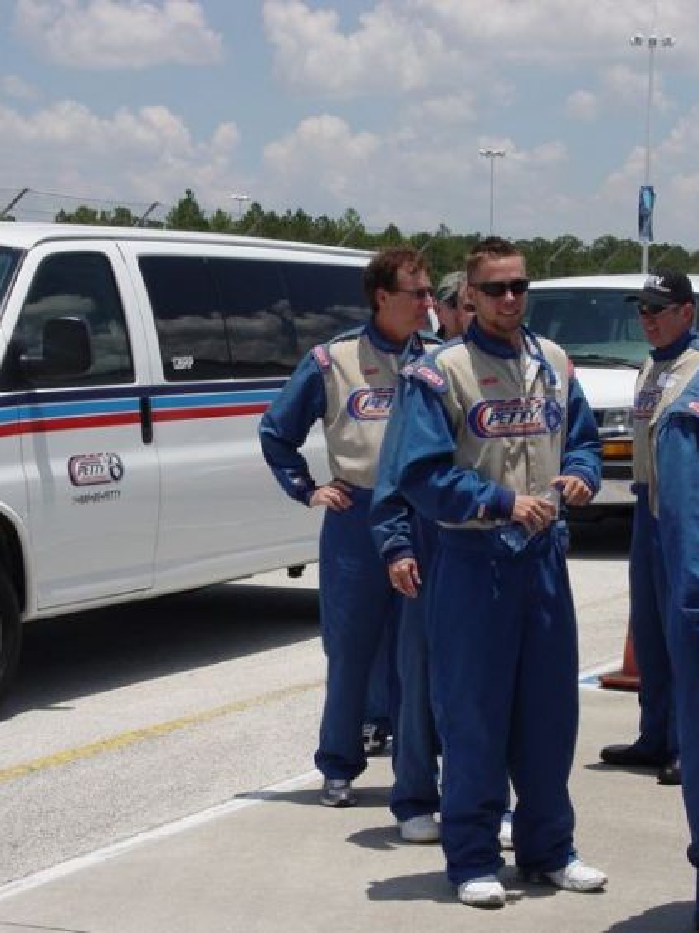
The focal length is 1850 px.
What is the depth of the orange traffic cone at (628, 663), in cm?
875.0
